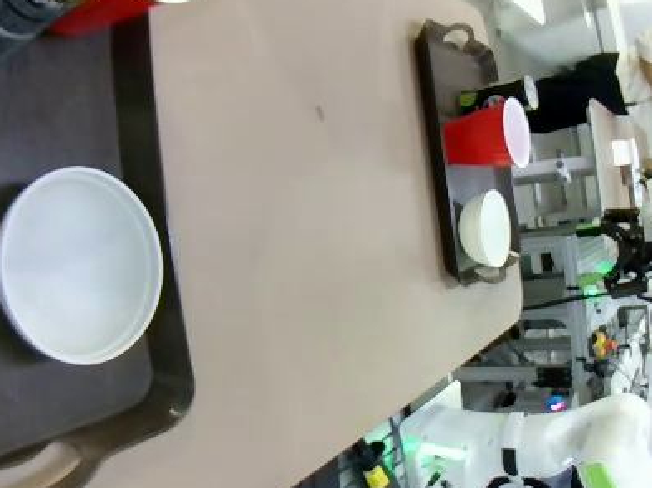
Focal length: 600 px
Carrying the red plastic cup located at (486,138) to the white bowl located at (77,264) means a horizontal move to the left in the frame.
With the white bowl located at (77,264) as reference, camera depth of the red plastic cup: farther.
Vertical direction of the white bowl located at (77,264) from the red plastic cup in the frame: down
